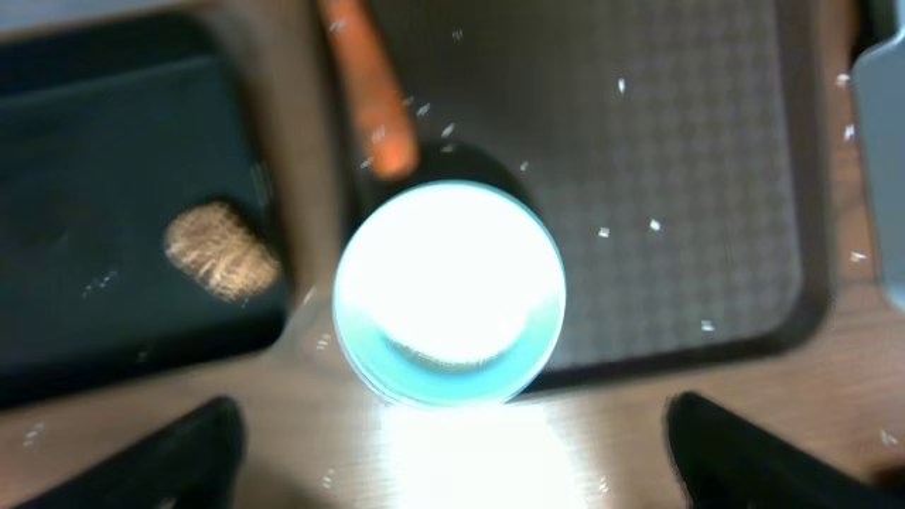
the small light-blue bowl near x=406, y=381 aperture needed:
120 mm.
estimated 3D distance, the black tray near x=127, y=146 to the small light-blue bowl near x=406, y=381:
216 mm.
